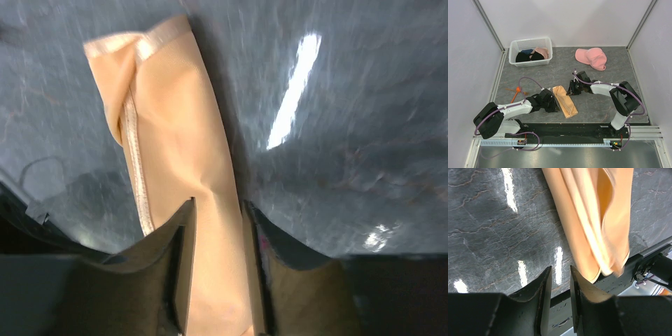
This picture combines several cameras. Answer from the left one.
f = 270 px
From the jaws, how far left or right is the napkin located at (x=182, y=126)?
2.1 centimeters left

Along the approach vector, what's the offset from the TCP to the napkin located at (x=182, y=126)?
about 4.1 centimeters

